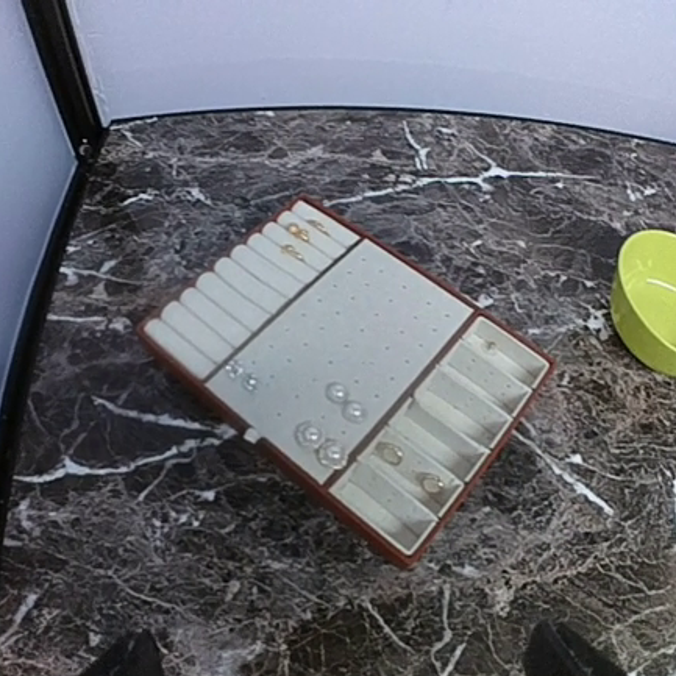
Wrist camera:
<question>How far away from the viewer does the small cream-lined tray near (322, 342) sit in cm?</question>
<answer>31.3 cm.</answer>
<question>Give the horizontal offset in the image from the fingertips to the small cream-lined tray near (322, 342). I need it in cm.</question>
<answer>Left 1.1 cm.</answer>
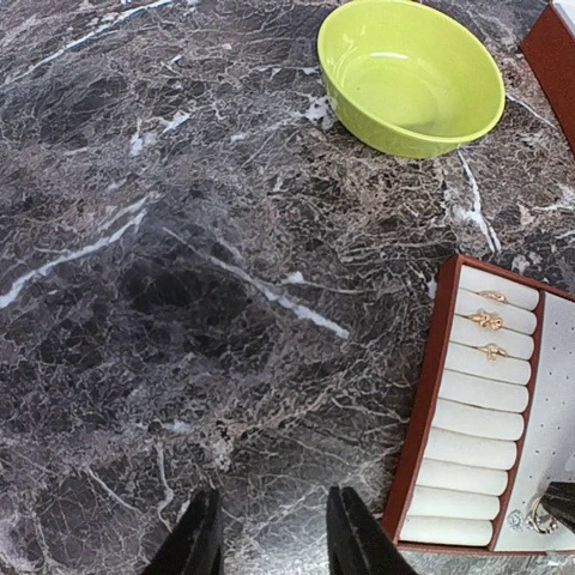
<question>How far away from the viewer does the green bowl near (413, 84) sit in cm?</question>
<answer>23.8 cm.</answer>
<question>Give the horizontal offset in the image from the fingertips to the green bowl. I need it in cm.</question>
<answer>Right 9.4 cm.</answer>
